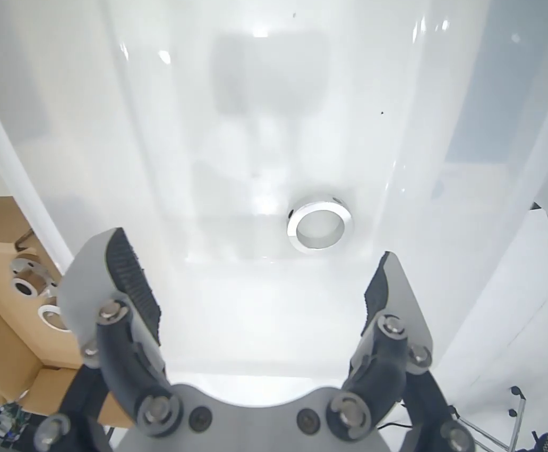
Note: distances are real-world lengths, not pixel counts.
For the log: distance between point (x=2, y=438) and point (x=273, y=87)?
457.0 cm
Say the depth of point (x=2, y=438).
224.8 cm
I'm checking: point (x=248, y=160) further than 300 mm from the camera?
No
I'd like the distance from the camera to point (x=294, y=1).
13.6 cm
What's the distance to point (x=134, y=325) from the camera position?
7.2 cm
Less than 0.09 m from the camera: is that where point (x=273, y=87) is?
No
